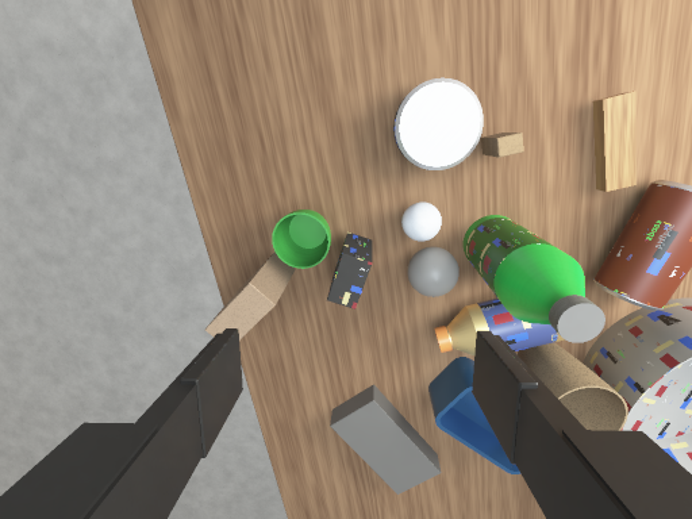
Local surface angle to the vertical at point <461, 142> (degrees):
90
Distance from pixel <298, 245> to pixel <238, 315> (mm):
113
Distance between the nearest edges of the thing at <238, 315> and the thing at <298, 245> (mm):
18
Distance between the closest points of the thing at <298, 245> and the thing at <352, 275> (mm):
14
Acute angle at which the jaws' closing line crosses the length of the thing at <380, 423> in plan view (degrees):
52
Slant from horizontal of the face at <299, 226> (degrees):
1
